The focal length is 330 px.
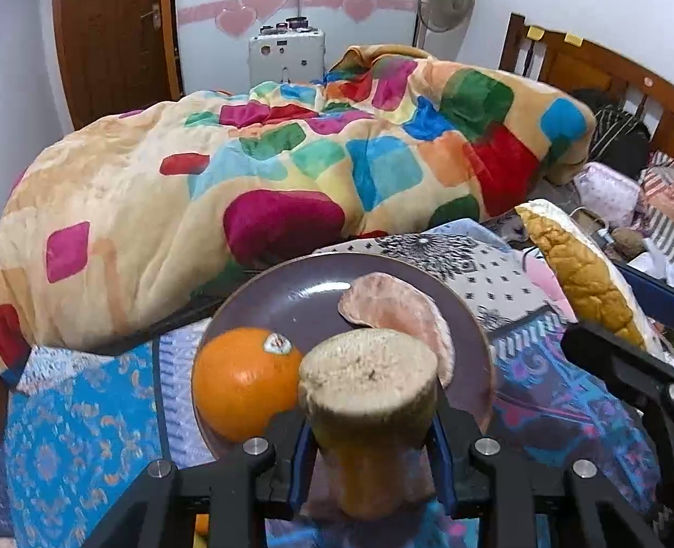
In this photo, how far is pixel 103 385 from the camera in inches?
8.05

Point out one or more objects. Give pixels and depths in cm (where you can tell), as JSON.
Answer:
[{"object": "colourful quilt", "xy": [276, 169], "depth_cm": 46.7}, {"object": "blue patterned cloth", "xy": [77, 427]}, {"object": "brown plate", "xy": [297, 293], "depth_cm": 25.3}, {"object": "pink pomelo segment", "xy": [404, 309], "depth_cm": 21.7}]

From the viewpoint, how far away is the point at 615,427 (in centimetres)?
15.9

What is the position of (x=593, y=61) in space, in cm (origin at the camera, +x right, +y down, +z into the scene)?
(94.3, -86.5, 78.0)

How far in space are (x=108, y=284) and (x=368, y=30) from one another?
1981 mm

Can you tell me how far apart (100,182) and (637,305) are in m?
0.659

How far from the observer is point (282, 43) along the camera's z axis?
1.255m

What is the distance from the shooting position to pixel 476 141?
549 mm

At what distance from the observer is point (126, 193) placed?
414 mm

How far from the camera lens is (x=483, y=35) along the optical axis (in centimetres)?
127.4

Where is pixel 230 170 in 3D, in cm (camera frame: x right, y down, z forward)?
(-14.3, -13.8, 40.9)

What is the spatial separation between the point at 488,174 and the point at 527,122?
0.126 metres

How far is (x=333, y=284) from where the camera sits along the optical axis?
0.256m

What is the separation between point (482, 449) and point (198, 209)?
1.278 ft

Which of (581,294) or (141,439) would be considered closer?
(581,294)

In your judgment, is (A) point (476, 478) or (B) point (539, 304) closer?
(A) point (476, 478)

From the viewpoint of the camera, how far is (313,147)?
0.505 metres

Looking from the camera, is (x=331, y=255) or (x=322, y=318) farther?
(x=331, y=255)
